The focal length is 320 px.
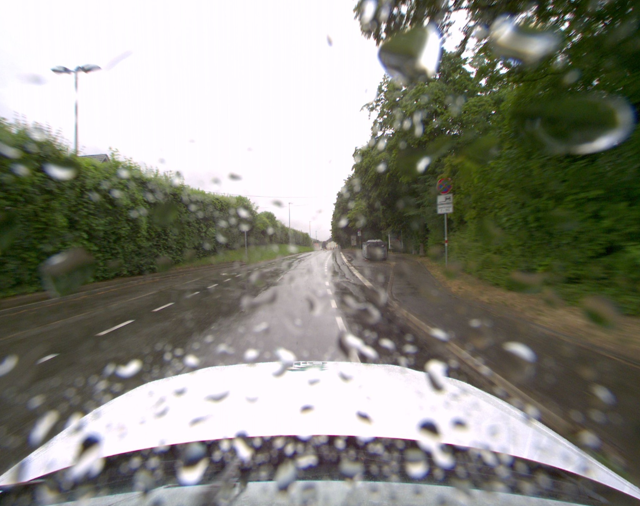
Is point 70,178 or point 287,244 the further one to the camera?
point 287,244

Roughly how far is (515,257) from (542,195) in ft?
4.86

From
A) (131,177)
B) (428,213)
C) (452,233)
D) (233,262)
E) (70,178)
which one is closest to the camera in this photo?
(70,178)

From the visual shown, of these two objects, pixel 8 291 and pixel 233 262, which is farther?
pixel 233 262

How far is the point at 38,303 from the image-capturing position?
7915 millimetres

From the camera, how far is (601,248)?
6253 millimetres

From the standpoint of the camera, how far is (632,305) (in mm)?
5104

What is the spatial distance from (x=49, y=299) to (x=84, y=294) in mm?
1327

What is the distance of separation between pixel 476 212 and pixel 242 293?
64.5 ft

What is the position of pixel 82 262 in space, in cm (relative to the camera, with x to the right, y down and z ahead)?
(-818, 32, 1044)

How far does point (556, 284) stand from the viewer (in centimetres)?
657

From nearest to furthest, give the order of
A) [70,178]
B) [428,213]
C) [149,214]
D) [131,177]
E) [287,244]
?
[70,178] → [131,177] → [149,214] → [428,213] → [287,244]

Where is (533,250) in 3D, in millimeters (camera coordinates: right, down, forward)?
(4542, -73, 7310)

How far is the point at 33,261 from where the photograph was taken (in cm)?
875

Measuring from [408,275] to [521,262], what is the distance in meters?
5.80

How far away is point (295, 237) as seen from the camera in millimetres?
70757

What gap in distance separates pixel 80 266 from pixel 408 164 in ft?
53.9

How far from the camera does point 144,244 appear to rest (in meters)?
13.5

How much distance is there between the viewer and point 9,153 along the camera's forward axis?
24.4 ft

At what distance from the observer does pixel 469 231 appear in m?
10.8

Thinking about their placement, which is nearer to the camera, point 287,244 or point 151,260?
point 151,260

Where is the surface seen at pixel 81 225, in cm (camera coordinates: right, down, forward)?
(-800, -89, 1011)

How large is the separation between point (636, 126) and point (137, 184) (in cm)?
1541
